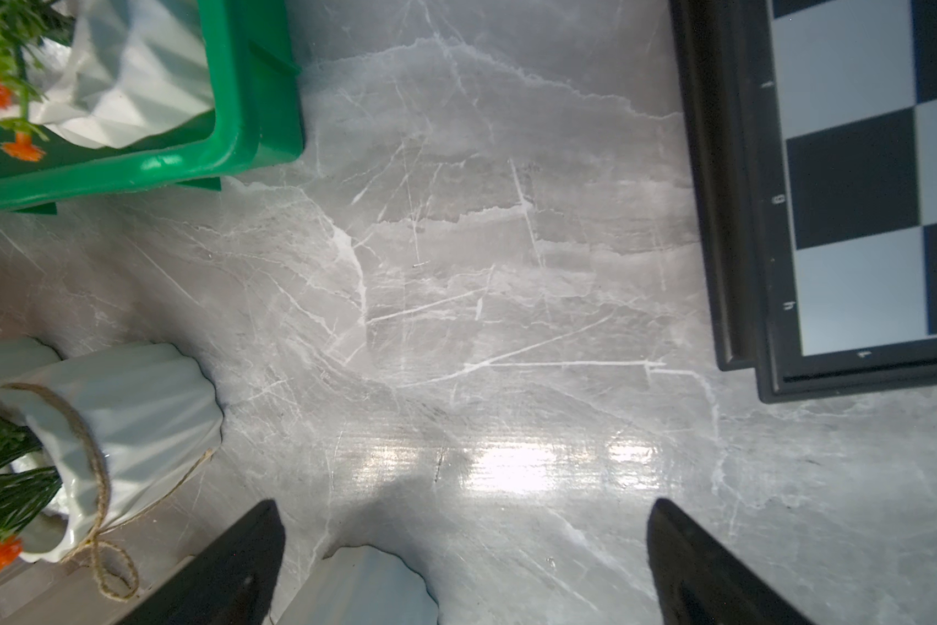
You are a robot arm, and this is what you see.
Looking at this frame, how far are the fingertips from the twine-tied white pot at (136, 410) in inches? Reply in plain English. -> That's about 8.0 in.
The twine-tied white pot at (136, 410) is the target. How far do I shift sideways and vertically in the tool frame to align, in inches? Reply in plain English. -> Shift 6.9 in left and 1.8 in down.
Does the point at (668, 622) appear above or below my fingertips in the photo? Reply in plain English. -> The point at (668, 622) appears below the fingertips in the photo.
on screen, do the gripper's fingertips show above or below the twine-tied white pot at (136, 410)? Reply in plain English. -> The gripper's fingertips appear below the twine-tied white pot at (136, 410) in the image.
